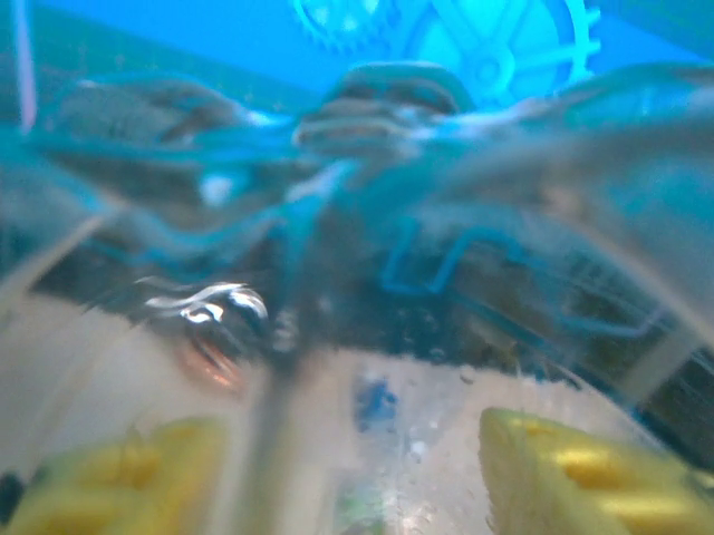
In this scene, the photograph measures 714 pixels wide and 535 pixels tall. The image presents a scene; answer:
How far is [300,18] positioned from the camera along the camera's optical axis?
1.633 ft

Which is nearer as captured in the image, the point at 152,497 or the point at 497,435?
the point at 152,497

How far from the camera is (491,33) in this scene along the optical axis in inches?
20.72

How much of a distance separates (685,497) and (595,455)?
0.013 m

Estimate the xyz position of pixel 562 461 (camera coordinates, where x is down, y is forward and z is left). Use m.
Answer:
(0.031, 0.068, -0.033)

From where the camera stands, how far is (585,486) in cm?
6.9

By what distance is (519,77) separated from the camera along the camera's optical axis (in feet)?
1.823

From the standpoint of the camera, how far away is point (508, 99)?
570mm

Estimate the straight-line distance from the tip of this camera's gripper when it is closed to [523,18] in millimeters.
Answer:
577

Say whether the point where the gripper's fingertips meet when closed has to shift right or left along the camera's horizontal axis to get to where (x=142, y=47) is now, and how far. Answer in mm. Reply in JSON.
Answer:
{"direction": "left", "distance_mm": 249}

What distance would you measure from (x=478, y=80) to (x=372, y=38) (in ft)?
0.481

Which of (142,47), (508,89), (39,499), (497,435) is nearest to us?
(39,499)

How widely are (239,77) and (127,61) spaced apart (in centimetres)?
12.7

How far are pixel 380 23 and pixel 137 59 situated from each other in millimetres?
287

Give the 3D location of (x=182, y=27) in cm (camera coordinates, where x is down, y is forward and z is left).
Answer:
(-27.3, 48.9, 19.8)

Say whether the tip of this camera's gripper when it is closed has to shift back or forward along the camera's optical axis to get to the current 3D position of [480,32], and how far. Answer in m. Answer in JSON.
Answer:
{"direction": "forward", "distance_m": 0.431}

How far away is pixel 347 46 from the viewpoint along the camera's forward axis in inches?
20.42

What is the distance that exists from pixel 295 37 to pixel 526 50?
28.6cm

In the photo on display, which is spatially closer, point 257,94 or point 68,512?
point 68,512

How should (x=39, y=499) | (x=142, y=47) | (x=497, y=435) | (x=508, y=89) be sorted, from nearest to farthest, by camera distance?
(x=39, y=499), (x=497, y=435), (x=142, y=47), (x=508, y=89)

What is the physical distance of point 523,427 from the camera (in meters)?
0.078

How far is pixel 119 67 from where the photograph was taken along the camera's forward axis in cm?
50.3

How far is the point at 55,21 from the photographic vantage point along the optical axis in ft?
1.549

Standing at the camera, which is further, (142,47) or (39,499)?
(142,47)

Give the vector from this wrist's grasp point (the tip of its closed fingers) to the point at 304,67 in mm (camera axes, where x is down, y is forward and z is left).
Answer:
(-277, 434, 66)

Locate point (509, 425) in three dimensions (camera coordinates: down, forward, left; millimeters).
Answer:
(29, 78, -28)

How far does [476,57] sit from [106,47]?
0.439 metres
